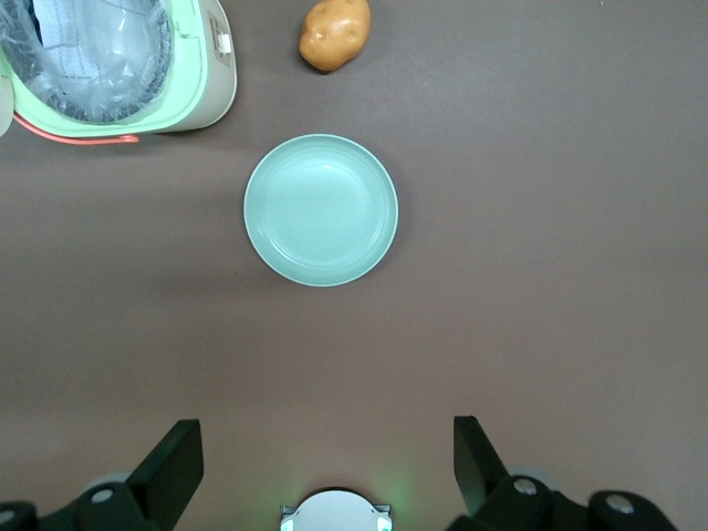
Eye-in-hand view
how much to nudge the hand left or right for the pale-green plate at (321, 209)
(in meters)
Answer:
Maybe 0.042m to the left.
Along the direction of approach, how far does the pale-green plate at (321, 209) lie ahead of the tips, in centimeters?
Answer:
About 42.3cm, forward only.
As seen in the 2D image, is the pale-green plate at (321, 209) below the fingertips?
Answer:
No.
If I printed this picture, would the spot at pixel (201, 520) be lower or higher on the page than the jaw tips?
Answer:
The spot at pixel (201, 520) is lower in the picture.
